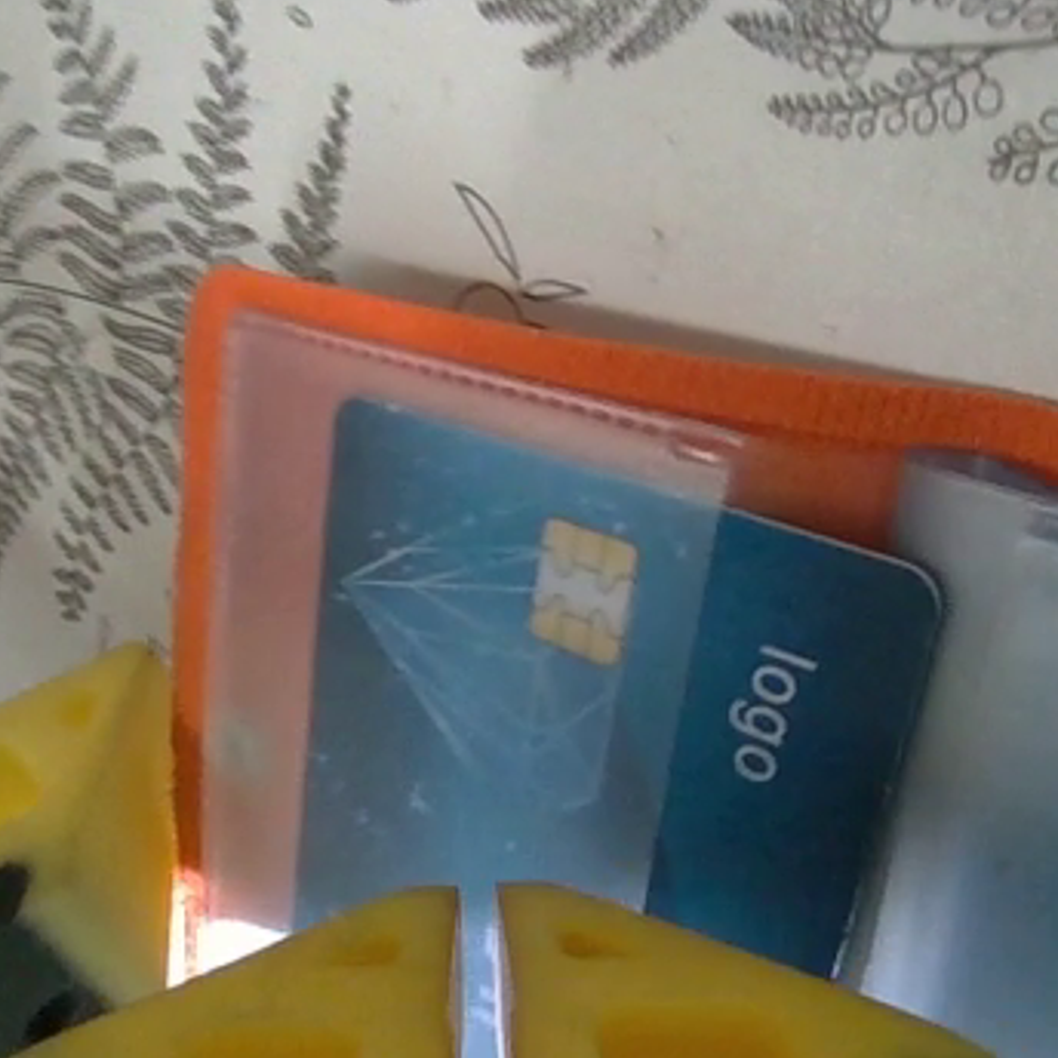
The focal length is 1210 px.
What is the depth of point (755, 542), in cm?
9.7
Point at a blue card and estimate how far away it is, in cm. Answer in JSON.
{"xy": [813, 641], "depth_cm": 9.5}
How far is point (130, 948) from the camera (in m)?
0.128
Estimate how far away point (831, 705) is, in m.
0.096
